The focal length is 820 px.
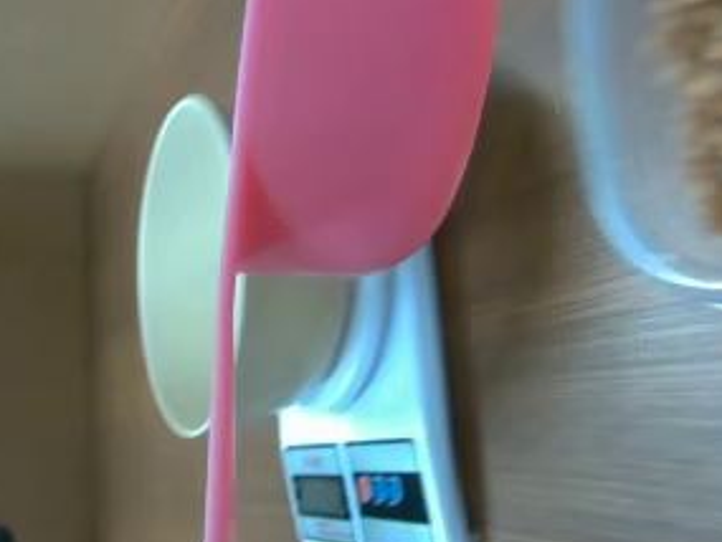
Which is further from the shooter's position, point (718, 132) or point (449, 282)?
point (449, 282)

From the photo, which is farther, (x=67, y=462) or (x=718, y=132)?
(x=67, y=462)

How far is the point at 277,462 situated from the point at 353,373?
0.619ft

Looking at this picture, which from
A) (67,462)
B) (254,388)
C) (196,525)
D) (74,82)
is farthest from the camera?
(67,462)

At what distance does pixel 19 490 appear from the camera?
105.6 centimetres

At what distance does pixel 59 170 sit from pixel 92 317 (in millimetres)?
219

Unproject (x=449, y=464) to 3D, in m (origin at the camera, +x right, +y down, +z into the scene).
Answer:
(0.037, 0.085, 0.364)

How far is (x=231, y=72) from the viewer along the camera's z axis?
638 mm

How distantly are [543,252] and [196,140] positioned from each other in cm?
19.5

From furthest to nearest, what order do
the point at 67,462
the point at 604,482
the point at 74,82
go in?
1. the point at 67,462
2. the point at 74,82
3. the point at 604,482

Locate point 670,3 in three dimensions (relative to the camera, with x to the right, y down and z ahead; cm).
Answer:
(7.2, -6.4, 21.7)

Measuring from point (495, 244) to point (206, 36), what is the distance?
0.429 m

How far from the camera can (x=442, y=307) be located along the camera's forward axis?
0.390 meters

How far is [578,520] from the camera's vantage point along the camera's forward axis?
0.313 m

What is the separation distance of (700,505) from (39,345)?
100.9cm

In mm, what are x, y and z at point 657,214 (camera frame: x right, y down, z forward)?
(66, -12, 202)

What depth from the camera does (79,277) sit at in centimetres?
115.6

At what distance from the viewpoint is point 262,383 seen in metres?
0.357

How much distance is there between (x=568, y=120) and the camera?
1.066 ft

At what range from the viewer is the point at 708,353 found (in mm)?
270

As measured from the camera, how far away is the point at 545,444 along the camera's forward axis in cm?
32.9

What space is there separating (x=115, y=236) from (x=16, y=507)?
0.406 meters
